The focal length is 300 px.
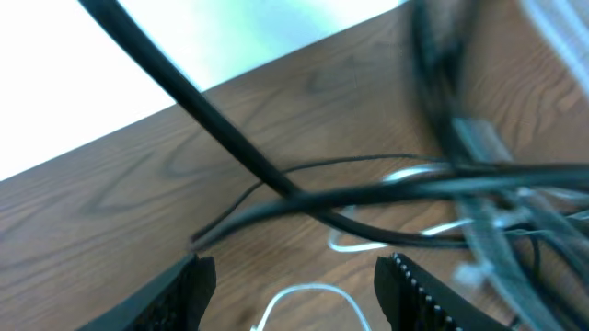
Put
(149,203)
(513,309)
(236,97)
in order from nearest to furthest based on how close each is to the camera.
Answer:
(513,309) → (149,203) → (236,97)

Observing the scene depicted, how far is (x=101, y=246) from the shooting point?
1.054 ft

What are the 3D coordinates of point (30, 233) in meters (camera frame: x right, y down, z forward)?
(-0.295, 0.076, 0.328)

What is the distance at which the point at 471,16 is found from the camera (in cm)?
59.3

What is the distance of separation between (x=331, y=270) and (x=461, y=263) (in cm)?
14.0

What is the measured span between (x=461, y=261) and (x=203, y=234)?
0.281 m

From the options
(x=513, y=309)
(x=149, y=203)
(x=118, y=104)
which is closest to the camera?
(x=513, y=309)

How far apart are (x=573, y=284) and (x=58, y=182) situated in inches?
23.31

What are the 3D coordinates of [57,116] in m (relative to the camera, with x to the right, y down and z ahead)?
(-0.288, -0.060, 0.355)

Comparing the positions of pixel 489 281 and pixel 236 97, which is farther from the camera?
pixel 236 97

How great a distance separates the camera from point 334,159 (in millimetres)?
391

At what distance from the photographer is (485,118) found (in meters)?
0.436

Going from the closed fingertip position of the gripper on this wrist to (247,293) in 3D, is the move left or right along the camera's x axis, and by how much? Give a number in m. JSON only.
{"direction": "left", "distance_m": 0.049}

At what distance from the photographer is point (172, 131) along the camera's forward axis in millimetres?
413

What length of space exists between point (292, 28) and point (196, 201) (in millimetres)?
314

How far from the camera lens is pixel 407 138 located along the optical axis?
0.412 meters

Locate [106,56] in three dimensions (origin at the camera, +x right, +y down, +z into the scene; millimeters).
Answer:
(-220, -127, 342)

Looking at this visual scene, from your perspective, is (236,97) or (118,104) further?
(236,97)

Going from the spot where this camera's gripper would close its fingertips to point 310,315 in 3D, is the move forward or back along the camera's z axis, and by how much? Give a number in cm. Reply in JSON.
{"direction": "forward", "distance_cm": 19.1}

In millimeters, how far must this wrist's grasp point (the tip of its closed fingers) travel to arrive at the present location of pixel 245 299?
227

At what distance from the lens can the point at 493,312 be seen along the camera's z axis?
29.0 centimetres

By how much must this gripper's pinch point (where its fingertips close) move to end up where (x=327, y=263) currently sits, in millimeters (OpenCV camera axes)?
(33, 69, 220)

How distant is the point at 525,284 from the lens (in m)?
0.305

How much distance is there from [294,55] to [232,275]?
0.370 meters

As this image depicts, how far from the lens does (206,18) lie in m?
0.383

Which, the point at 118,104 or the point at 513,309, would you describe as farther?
the point at 118,104

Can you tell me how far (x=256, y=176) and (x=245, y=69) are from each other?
0.203 metres
